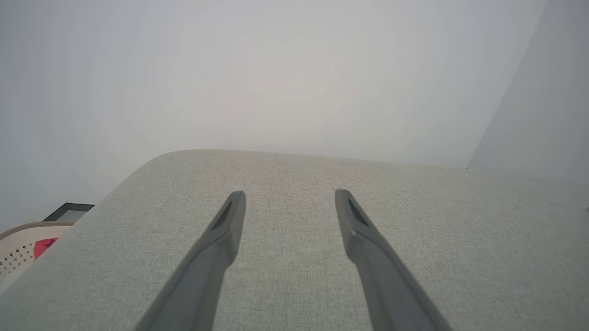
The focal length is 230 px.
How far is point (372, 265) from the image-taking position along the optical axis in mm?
68

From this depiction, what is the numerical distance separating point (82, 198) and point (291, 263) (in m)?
0.95

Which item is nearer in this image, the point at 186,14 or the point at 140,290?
the point at 140,290

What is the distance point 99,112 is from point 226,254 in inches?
31.83

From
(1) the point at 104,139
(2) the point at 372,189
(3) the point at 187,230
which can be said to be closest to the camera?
(3) the point at 187,230

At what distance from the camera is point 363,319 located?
0.19 m

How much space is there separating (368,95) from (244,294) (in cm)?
57.6

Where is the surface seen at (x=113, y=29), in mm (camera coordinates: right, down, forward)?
(-454, -324, 544)

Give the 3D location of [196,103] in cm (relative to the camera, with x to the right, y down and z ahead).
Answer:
(-27.6, -15.5, 63.3)

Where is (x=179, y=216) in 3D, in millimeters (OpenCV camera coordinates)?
(-151, 78, 294)

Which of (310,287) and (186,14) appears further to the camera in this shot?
(186,14)

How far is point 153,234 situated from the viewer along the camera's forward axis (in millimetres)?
266

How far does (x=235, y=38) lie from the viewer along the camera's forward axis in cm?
55.7

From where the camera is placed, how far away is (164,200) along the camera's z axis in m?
0.33

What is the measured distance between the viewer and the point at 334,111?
645 mm

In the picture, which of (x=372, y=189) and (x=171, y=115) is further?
(x=171, y=115)

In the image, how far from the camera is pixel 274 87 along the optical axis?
613 mm

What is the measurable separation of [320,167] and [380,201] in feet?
0.44

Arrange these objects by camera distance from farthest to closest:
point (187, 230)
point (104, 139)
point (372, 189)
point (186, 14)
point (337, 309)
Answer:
point (104, 139) → point (186, 14) → point (372, 189) → point (187, 230) → point (337, 309)

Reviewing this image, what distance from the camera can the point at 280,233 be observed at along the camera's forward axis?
27.2 cm

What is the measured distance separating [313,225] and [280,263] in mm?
68

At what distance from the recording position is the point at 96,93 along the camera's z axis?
618 mm

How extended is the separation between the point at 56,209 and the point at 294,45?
3.419ft
